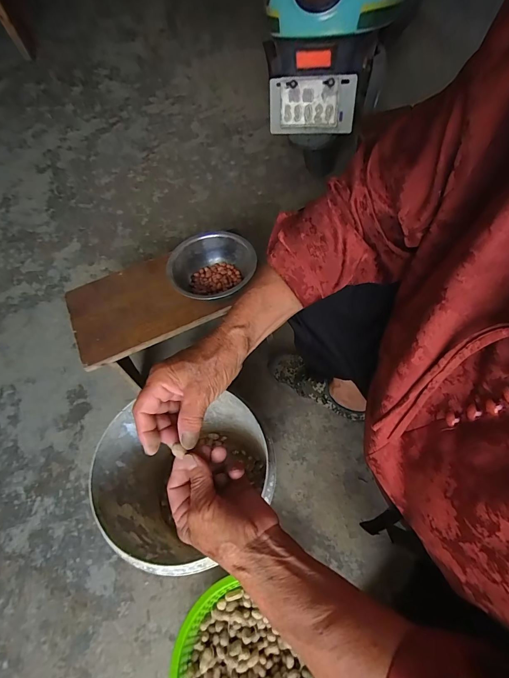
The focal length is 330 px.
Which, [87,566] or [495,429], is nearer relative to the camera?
[495,429]

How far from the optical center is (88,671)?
550 mm

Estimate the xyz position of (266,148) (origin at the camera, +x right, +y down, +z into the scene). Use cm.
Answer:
(5.2, -73.3, 132.9)

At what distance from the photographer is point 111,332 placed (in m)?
0.644

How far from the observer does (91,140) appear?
152.4 cm

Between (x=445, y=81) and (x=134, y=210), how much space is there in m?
1.713

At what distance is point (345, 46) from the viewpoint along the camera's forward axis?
78.9 centimetres

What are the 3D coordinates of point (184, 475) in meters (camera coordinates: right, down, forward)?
(-0.069, 0.137, 0.323)

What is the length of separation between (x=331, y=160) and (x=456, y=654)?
124.1 centimetres

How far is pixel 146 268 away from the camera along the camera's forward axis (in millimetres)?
724

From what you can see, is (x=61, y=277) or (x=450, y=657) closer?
(x=450, y=657)

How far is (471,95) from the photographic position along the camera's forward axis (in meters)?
0.209

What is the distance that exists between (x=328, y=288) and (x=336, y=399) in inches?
14.78

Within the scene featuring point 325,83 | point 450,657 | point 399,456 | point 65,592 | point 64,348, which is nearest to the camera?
point 450,657

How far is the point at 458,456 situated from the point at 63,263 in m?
1.168

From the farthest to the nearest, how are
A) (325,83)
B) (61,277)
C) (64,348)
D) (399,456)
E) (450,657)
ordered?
(61,277)
(64,348)
(325,83)
(399,456)
(450,657)

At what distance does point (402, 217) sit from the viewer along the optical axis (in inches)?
11.57

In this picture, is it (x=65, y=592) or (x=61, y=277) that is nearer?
(x=65, y=592)

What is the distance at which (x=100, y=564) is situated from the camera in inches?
24.97

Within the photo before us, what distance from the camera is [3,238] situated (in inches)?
46.99

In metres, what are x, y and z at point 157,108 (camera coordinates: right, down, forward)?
(-0.427, -1.023, 1.572)

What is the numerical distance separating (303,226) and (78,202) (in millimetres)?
1176
